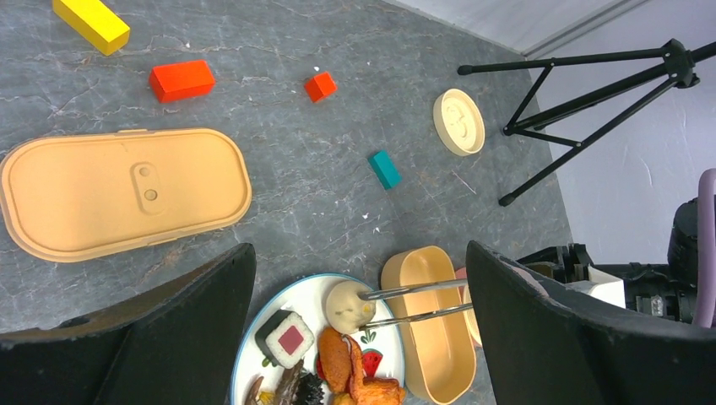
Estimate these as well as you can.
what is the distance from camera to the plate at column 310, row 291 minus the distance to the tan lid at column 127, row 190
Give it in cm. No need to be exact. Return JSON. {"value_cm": 8}
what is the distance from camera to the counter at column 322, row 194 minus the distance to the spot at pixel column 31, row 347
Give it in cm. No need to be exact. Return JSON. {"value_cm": 39}
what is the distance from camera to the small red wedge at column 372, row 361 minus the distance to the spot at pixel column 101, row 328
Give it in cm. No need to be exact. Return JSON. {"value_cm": 36}
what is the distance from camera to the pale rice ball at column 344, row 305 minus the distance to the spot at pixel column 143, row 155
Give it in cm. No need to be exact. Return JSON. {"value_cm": 5}
